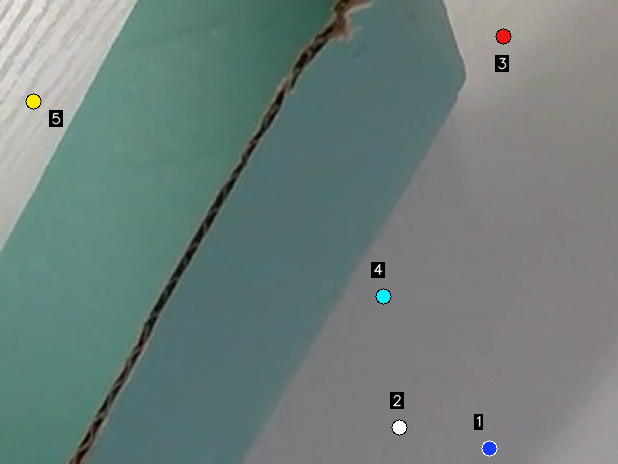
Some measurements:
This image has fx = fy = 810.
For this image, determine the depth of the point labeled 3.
8.6 inches
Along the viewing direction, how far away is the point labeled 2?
9.4 inches
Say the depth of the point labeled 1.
9.3 inches
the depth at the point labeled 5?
9.5 inches
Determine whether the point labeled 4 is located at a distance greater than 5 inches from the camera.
yes
